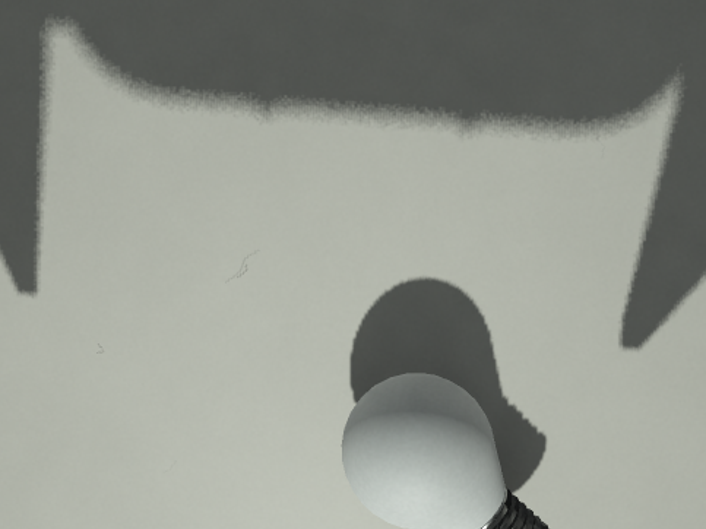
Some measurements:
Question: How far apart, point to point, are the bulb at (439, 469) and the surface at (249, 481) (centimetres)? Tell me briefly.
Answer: Roughly 4.6 centimetres.

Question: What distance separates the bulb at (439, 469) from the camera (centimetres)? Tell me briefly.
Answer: Estimated at 13.5 centimetres.

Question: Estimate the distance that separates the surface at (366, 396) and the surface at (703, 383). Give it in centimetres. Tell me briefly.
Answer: It's about 6.4 centimetres.

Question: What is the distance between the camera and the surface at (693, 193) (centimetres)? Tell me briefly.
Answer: I'd say 15.1 centimetres.

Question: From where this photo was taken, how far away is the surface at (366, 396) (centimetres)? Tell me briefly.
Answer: Estimated at 14.6 centimetres.

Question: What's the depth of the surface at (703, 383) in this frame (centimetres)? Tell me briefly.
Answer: I'd estimate 15.7 centimetres.

